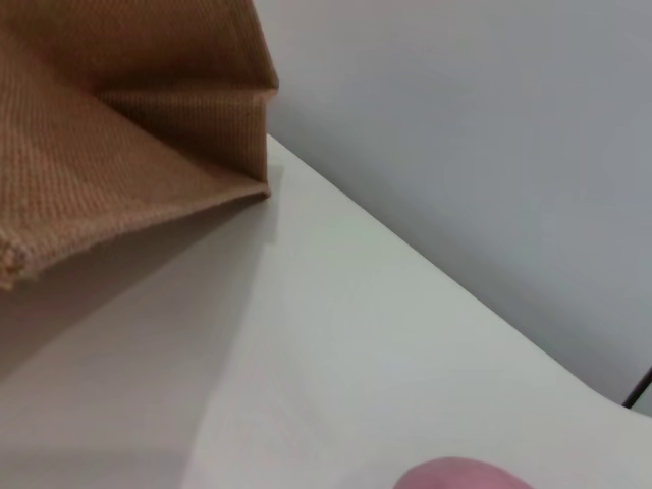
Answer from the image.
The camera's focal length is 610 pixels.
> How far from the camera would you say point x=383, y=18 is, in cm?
Somewhere near 34.2 cm.
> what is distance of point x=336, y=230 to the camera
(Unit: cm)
Around 34.6 cm.
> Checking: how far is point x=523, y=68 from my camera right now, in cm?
I'd estimate 29.4 cm.
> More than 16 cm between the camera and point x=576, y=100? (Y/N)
Y
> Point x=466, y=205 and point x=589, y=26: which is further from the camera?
Farther: point x=466, y=205
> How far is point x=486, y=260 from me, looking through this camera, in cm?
Close to 35.1 cm.
